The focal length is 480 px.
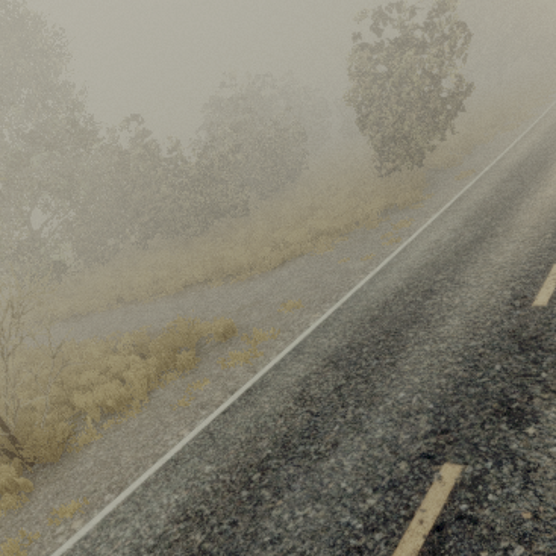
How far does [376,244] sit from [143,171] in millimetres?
13146

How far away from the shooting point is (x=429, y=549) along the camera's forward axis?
3.78 metres

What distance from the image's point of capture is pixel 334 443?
17.9ft

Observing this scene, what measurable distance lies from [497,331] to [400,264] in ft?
13.9

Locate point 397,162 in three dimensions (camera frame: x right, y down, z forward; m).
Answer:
(4.06, -3.87, 18.00)

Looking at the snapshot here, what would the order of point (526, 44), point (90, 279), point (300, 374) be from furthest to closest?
point (526, 44) > point (90, 279) > point (300, 374)

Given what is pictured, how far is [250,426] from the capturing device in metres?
6.38

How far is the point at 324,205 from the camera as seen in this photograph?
66.7 ft

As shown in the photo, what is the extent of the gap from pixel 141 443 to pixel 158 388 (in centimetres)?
181

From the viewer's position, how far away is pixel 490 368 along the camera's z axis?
5989 millimetres

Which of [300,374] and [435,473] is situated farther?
[300,374]

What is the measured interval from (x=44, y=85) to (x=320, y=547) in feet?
74.5

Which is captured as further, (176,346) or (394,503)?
(176,346)

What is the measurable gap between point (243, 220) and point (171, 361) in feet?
45.4

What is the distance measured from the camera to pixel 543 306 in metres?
7.08

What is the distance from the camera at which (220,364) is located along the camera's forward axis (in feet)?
30.1

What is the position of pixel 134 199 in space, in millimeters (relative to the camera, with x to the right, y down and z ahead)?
(-6954, -3650, 23329)

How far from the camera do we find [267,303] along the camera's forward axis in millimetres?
11762

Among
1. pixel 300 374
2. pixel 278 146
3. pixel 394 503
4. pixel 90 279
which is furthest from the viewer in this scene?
pixel 278 146

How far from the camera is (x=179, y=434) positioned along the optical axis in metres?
7.10

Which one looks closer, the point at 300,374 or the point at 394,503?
the point at 394,503

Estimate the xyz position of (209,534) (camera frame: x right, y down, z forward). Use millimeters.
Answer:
(-699, 2616, 4605)

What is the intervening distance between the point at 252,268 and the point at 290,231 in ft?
7.18
